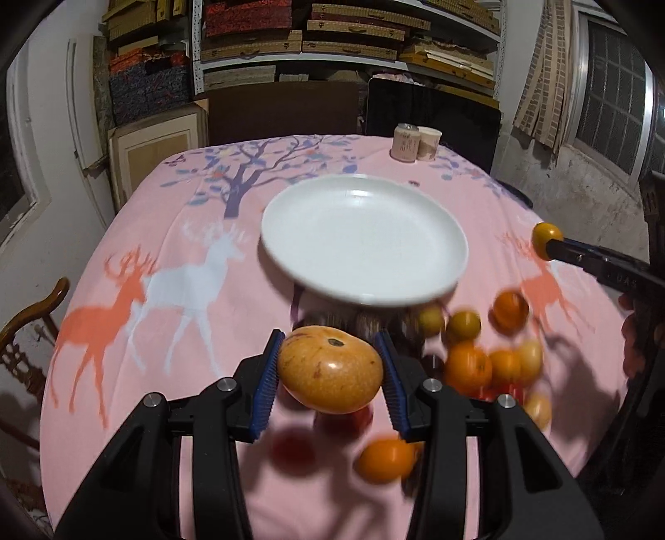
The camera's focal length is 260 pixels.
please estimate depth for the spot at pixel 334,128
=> 1277 mm
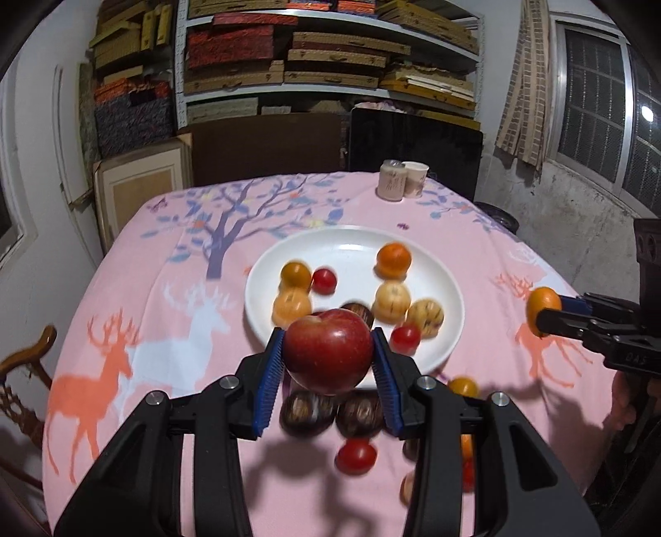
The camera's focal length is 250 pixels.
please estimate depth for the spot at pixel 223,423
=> 58 mm
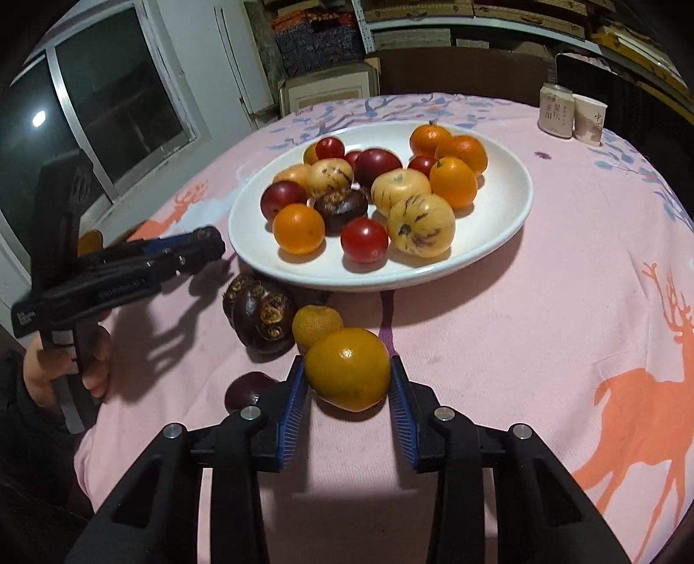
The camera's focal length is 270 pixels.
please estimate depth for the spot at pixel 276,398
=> 89 mm
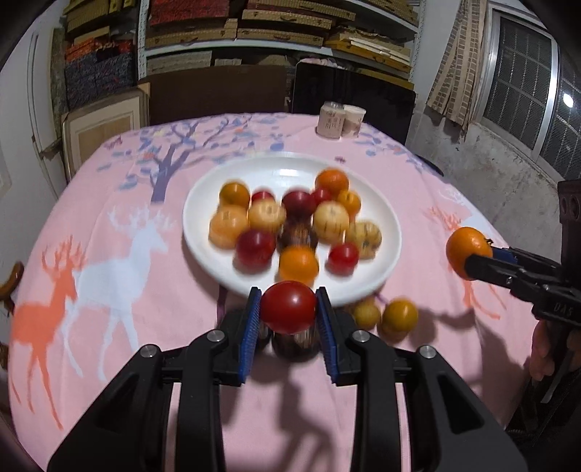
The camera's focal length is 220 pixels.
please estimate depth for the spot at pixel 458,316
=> 198 mm
